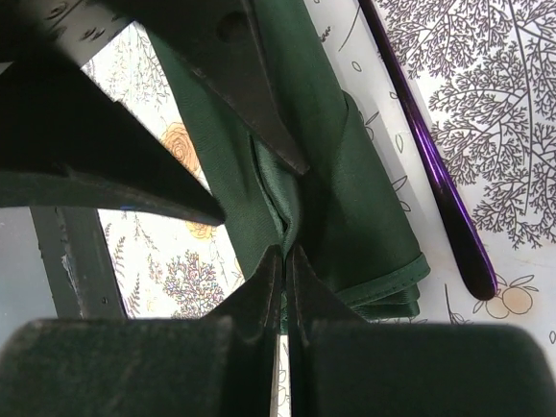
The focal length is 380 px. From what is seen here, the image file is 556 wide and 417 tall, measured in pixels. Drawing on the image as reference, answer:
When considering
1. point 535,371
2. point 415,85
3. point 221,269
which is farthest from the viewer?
point 221,269

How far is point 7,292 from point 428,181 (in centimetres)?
51.5

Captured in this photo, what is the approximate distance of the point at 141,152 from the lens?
0.132 m

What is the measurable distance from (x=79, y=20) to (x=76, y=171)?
4.0cm

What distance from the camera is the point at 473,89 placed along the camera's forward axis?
0.134 meters

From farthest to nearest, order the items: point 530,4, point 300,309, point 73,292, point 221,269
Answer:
point 73,292, point 221,269, point 530,4, point 300,309

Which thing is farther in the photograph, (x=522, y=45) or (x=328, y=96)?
(x=328, y=96)

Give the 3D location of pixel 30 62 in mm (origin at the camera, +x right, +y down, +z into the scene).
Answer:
(-66, -39, 101)

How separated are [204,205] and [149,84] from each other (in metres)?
0.134

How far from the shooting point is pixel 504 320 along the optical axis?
13.9cm

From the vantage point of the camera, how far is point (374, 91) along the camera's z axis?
0.513 feet

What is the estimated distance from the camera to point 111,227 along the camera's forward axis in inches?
11.67

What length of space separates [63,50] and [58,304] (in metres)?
0.340

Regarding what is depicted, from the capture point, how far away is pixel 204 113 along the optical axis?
19.5 centimetres

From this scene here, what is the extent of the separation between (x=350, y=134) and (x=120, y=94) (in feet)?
0.615

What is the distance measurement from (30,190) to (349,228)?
109 millimetres

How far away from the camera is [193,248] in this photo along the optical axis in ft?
0.790

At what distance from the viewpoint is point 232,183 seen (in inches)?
7.41

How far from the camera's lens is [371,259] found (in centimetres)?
15.0

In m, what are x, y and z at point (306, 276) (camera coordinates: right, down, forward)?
(0.008, 0.020, 0.109)

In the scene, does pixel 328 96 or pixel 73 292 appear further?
pixel 73 292

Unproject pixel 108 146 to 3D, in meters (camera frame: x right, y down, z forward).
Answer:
(-0.052, -0.019, 0.118)

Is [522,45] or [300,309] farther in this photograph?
[522,45]
